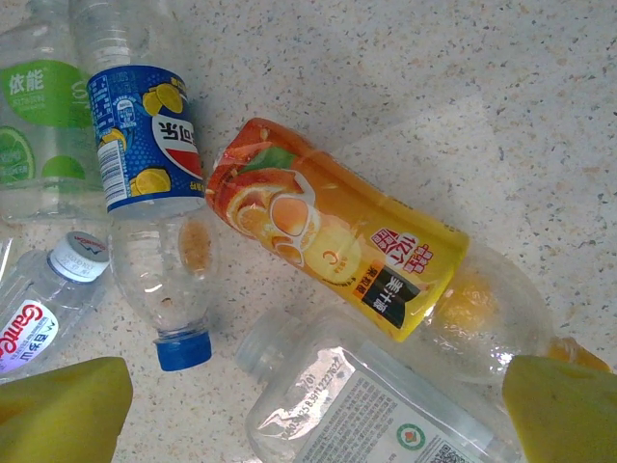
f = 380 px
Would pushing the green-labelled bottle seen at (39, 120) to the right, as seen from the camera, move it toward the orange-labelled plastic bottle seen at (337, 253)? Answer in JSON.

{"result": "yes"}

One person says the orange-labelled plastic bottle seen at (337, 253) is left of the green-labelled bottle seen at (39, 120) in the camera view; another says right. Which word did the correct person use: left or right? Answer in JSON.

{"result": "right"}

